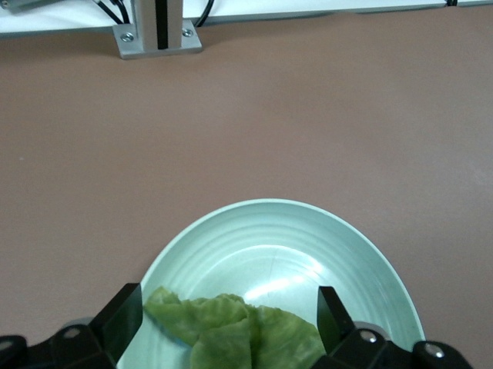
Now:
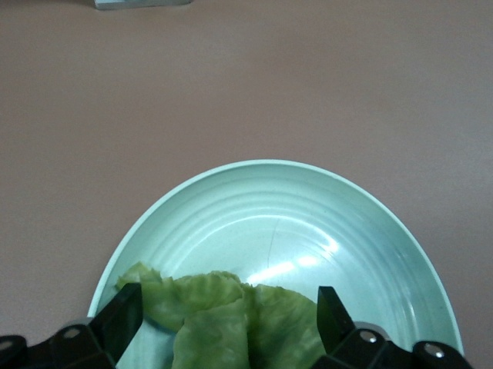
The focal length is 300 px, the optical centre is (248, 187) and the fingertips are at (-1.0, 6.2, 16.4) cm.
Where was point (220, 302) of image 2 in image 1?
[229, 321]
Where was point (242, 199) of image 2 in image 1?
[246, 231]
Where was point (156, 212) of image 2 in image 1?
[176, 244]
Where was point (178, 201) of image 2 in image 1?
[193, 235]
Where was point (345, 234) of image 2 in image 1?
[334, 262]
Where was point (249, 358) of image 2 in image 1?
[252, 368]
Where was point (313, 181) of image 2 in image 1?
[308, 216]
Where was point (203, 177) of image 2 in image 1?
[215, 215]
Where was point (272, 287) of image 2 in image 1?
[271, 308]
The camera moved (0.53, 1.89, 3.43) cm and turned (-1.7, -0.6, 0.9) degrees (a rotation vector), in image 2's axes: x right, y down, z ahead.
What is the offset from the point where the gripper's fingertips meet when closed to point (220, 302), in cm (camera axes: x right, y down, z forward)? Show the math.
In image 1: (229, 321)
Lens distortion: small
With the camera's turn undone = (229, 321) rotated by (1.7, 0.6, -0.9) degrees = (234, 311)
Parallax in x = 234 - 220 = 14 px
Pixels from centre = 234 - 248 = -14 px
Depth = (focal length * move right - pixels from centre * move ahead) / parallax = (300 * 0.53 - (-14) * 3.43) / 14 = (159 - (-48.02)) / 14 = 207.02 / 14 = 14.8 cm
Right of the camera = (x - centre x) * depth / focal length = (220 - 248) * 14.8 / 300 = -1.4 cm
Down from the camera = (y - centre y) * depth / focal length = (302 - 187) * 14.8 / 300 = 5.7 cm
Offset = (right, down, depth) - fingertips = (-1.4, 5.7, 14.8) - (-1.0, 6.2, 16.4) = (-0.4, -0.5, -1.6) cm
Is that point where the fingertips would close? yes
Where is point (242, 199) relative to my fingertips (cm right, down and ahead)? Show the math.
In image 1: (246, 231)
Lens distortion: small
With the camera's turn undone = (246, 231) rotated by (1.7, 0.6, -0.9) degrees = (250, 222)
Parallax in y = 222 - 199 = 23 px
Pixels from centre = 222 - 187 = 35 px
Depth = (focal length * move down - pixels from centre * move ahead) / parallax = (300 * 1.89 - 35 * 3.43) / 23 = (567 - 120.05) / 23 = 446.95 / 23 = 19.4 cm
Right of the camera = (x - centre x) * depth / focal length = (242 - 248) * 19.4 / 300 = -0.4 cm
Down from the camera = (y - centre y) * depth / focal length = (199 - 187) * 19.4 / 300 = 0.8 cm
Offset = (right, down, depth) - fingertips = (-0.4, 0.8, 19.4) - (-1.0, 6.2, 16.4) = (0.6, -5.4, 3.0) cm
Is that point where the fingertips would close? no
